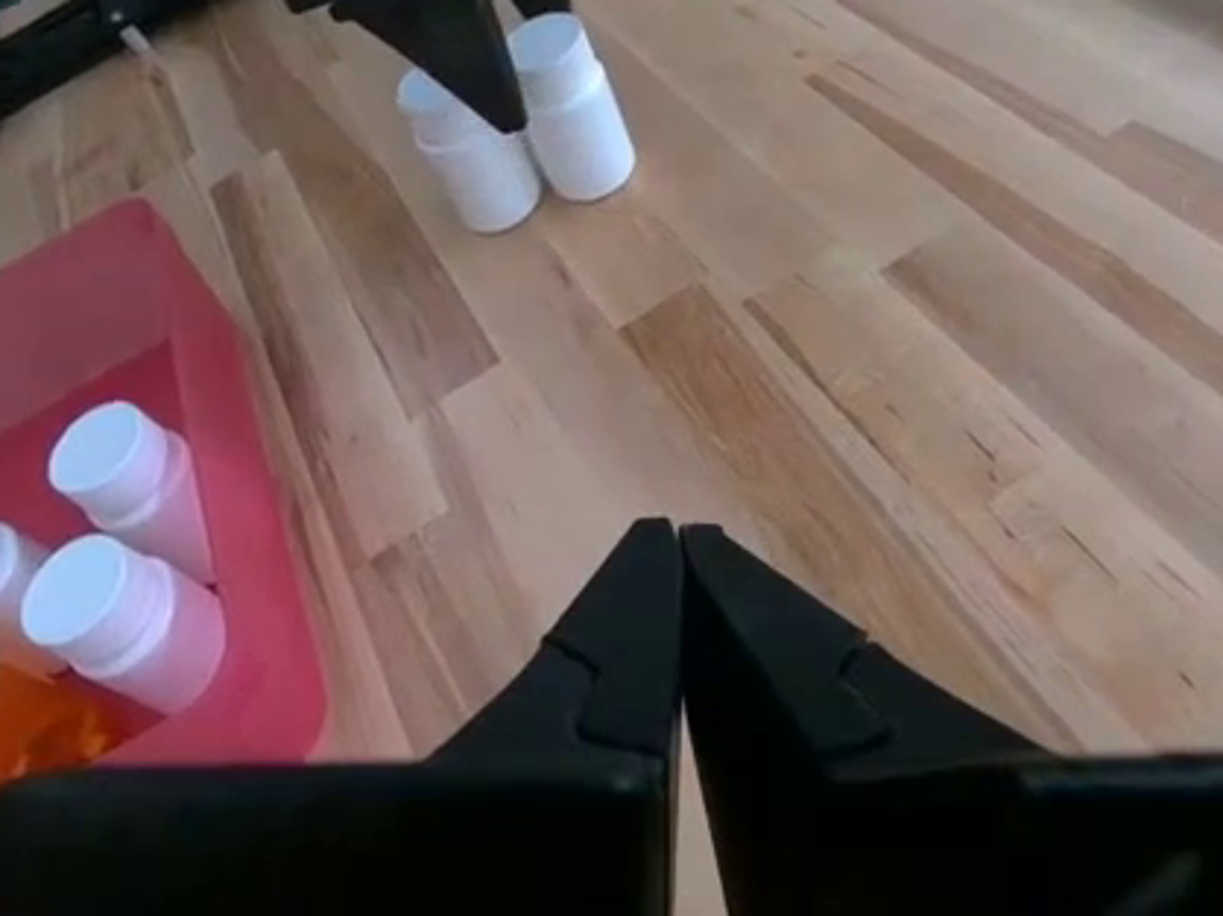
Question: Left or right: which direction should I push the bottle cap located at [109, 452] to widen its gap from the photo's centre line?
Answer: Left

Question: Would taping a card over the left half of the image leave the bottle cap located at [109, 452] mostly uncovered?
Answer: No

